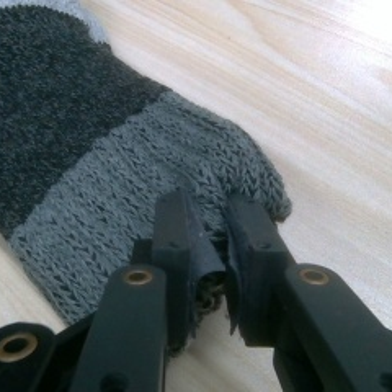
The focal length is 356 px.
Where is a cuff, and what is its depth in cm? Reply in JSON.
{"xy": [152, 188], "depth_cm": 10.8}
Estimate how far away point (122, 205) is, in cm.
10.6
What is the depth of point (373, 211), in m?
0.14
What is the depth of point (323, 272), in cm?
7.1
